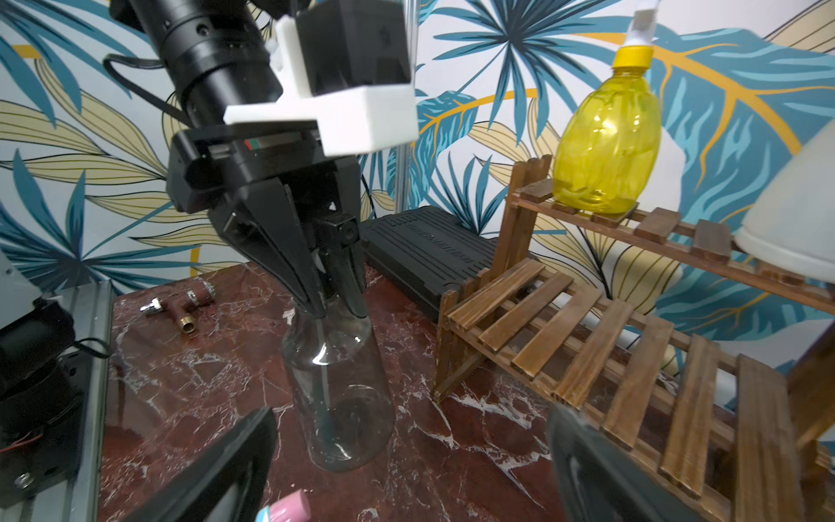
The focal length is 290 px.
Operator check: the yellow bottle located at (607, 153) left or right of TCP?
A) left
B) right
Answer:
B
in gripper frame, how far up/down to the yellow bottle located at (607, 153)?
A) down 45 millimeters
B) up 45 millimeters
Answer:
B
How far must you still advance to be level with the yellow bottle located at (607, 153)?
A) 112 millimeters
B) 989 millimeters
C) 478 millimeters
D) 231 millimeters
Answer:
D
